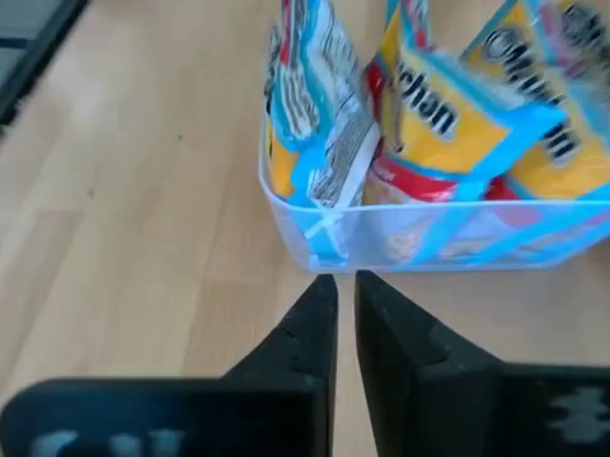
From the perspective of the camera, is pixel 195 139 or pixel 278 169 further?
pixel 195 139

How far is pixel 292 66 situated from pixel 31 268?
0.21m

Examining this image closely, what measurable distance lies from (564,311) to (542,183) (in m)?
0.10

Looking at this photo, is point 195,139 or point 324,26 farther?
point 195,139

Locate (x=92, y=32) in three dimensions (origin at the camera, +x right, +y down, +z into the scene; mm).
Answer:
(-206, -190, 393)

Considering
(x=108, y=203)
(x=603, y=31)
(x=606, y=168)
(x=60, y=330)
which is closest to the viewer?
(x=606, y=168)

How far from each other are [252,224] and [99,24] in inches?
11.28

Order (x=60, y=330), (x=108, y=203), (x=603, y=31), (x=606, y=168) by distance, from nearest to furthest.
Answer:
(x=606, y=168) → (x=603, y=31) → (x=60, y=330) → (x=108, y=203)

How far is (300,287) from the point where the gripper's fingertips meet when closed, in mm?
143

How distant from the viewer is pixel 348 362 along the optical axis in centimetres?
22.7

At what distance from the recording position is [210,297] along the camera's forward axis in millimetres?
248

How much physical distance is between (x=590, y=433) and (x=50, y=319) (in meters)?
0.28

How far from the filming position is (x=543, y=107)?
160mm

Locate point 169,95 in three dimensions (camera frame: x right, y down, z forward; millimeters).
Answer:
(-113, -111, 343)

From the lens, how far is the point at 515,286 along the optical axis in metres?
0.25

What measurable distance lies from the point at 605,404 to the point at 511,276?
24.1cm

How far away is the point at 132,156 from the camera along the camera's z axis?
0.31m

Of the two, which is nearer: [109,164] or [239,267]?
[239,267]

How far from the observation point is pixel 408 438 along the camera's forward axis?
65 mm

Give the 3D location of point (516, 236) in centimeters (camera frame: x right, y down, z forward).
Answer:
(11.0, 0.4, 21.6)

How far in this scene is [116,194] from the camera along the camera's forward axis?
0.950 feet

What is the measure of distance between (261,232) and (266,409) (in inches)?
9.42

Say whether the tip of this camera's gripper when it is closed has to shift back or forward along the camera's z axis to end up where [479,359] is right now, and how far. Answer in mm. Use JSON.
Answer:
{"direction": "back", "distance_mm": 46}

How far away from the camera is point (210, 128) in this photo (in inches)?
12.66

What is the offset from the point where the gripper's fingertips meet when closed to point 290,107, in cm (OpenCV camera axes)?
(-1.5, -7.0, 6.6)

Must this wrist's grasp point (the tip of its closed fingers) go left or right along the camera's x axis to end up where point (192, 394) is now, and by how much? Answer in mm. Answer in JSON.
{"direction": "left", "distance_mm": 19}

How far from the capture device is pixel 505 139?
0.17 meters
